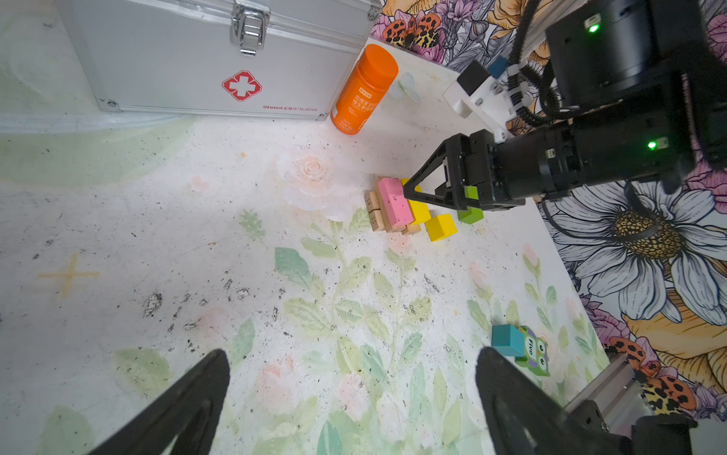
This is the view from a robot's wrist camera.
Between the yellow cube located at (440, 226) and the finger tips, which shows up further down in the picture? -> the finger tips
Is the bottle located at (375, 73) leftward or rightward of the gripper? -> right
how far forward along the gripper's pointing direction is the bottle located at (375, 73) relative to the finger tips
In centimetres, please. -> 29.6 centimetres
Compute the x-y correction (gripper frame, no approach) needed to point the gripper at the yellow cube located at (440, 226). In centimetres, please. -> right: 13.3 centimetres and down: 9.3 centimetres
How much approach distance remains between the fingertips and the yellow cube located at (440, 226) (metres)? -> 0.274 metres
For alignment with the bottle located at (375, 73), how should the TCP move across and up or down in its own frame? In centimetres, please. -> right: 3.0 centimetres and up: 9.6 centimetres
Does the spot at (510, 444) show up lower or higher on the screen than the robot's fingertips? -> lower
